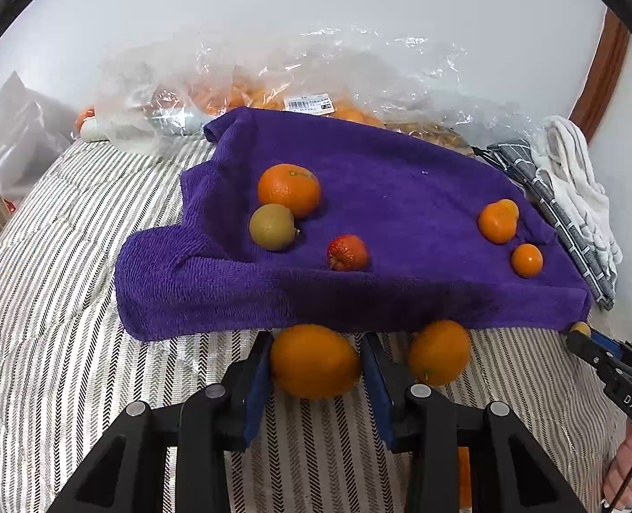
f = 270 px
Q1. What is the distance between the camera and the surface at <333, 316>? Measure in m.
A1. About 0.122 meters.

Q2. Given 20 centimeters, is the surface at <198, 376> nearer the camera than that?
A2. Yep.

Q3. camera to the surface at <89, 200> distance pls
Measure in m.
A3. About 0.167 meters.

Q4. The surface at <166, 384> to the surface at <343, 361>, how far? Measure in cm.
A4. About 8.1 centimeters.

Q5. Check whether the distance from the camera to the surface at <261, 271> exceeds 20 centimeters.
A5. Nope.

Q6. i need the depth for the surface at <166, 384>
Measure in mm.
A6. About 101 millimeters.

